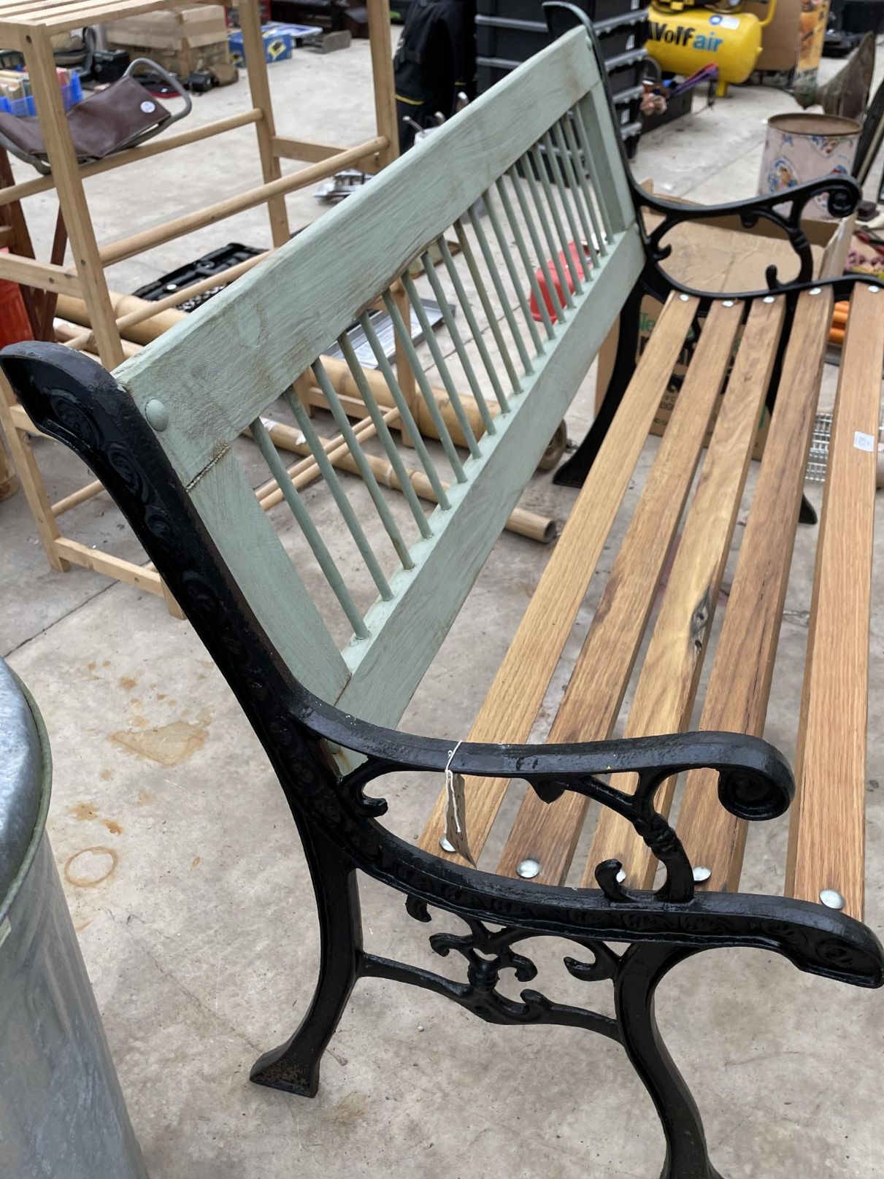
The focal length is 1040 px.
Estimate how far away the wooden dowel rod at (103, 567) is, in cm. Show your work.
Edge pixels: (55, 548), (163, 583)
Real size ≈ 28.8 cm
Size in the image = √((163 − 55)² + (583 − 548)²) = 114 px
Distance from the camera = focal length × real size ÷ size in the image = 1040 × 28.8 ÷ 114 = 262.7 cm
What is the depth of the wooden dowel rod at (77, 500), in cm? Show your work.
Edge pixels: (52, 512), (101, 483)
Real size ≈ 15.2 cm
Size in the image = √((101 − 52)² + (512 − 483)²) = 57 px
Distance from the camera = focal length × real size ÷ size in the image = 1040 × 15.2 ÷ 57 = 277.3 cm
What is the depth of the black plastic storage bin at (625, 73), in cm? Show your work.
Edge pixels: (643, 48), (613, 98)
Real size ≈ 31.1 cm
Size in the image = √((643 − 613)² + (98 − 48)²) = 58 px
Distance from the camera = focal length × real size ÷ size in the image = 1040 × 31.1 ÷ 58 = 557.7 cm
